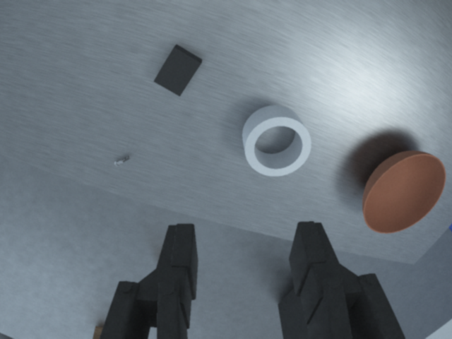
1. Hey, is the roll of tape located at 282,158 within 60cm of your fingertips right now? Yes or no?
Yes.
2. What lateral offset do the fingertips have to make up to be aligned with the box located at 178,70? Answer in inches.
2.8in left.
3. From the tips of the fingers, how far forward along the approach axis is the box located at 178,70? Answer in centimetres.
About 31.5cm, forward only.
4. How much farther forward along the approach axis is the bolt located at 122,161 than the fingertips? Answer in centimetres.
32.6cm along the approach axis.
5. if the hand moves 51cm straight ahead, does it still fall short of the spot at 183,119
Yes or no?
No.
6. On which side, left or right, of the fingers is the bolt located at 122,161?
That's left.
